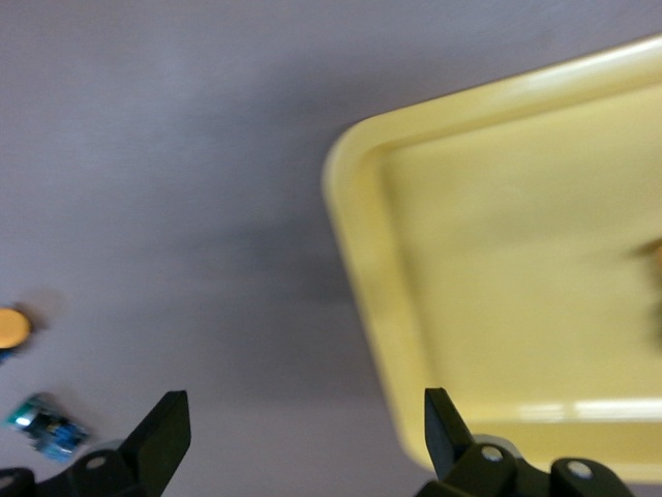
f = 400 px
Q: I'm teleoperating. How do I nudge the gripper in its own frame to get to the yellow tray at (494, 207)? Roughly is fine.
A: Right 11 cm; up 8 cm; forward 8 cm.
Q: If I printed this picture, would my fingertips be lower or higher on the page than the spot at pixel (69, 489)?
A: Higher.
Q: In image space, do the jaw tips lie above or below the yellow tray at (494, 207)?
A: Below.
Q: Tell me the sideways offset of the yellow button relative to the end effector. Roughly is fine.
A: Left 29 cm.
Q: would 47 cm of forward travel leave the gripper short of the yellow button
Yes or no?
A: No.
